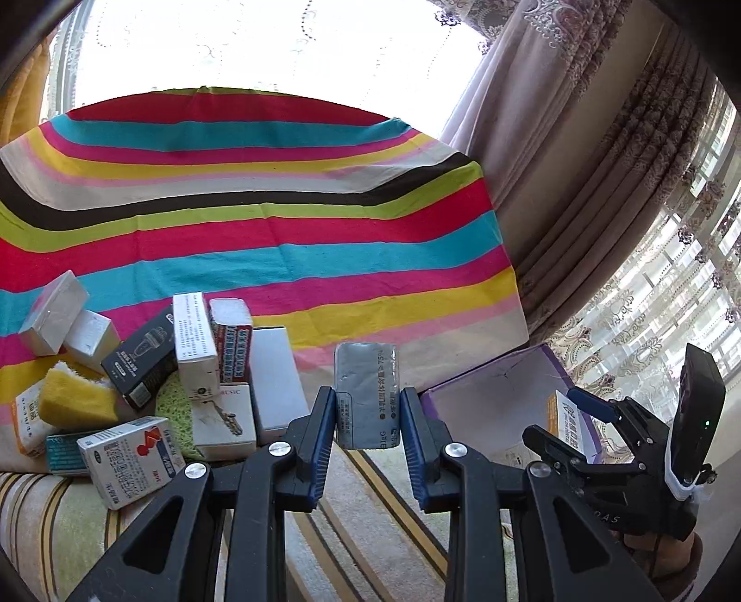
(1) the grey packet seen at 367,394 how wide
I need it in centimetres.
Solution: Best guess: 2.5 centimetres.
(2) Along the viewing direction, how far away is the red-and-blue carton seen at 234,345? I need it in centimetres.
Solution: Close to 17.8 centimetres.
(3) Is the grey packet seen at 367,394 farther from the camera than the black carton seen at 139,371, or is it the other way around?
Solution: The black carton is more distant.
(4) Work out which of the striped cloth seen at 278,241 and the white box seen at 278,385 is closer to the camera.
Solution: The white box is the nearer one.
